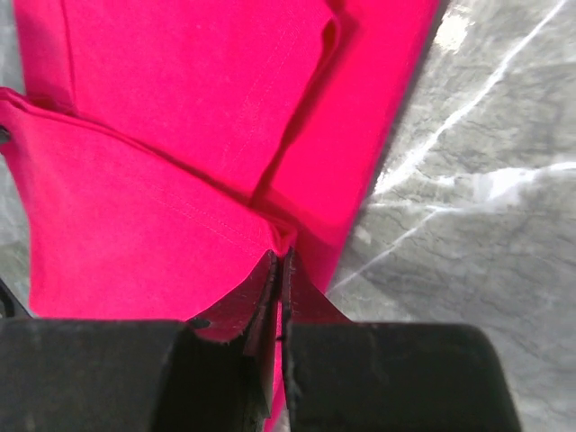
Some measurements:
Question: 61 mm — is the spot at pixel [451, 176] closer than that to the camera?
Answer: No.

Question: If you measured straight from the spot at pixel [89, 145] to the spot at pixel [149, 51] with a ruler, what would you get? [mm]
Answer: 81

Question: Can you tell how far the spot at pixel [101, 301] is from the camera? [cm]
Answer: 28.1

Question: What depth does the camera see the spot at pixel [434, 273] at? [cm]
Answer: 13.6

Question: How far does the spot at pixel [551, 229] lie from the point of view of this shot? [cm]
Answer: 11.0

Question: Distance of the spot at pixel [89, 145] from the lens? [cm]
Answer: 22.4

